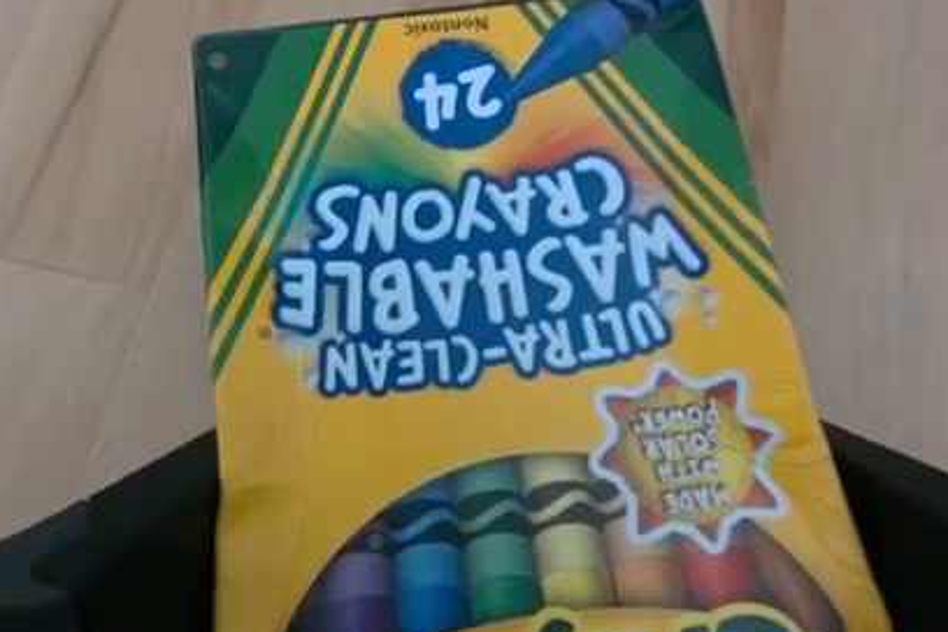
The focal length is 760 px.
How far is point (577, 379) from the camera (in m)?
0.09
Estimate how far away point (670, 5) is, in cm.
10.3
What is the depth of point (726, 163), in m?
0.10
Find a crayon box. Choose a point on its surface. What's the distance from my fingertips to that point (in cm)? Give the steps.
Where the fingertips would meet: at (517, 434), depth ≈ 10.9 cm
Crayon box: at (540, 537), depth ≈ 8.2 cm
Forward = object depth - fingertip depth = 8.2 - 10.9 = -2.7 cm
Right of the fingertips ≈ 0.0 cm
Down from the fingertips ≈ 0.7 cm
Total distance = √(forward² + right² + down²) = √((-2.7)² + 0.0² + 0.7²) = 2.8 cm
